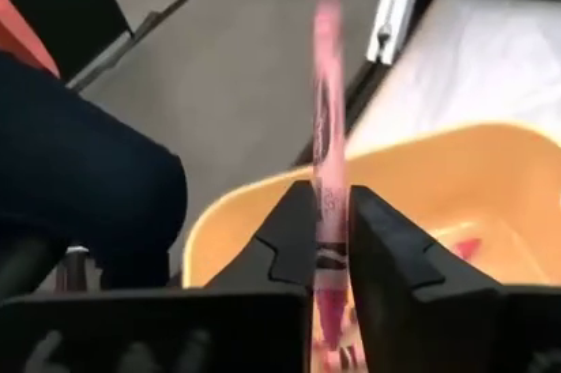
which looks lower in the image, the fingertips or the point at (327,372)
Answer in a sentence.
The point at (327,372) is lower in the image.
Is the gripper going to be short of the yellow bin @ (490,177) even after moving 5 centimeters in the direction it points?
yes
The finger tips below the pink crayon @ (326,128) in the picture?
Yes.
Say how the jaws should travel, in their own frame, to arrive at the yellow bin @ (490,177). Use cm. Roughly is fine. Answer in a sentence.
You'd move 8 centimeters to the right, 3 centimeters down and 8 centimeters forward.
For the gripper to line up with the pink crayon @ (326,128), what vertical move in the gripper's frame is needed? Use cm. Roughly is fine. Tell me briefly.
Moving 2 centimeters up aligns it.
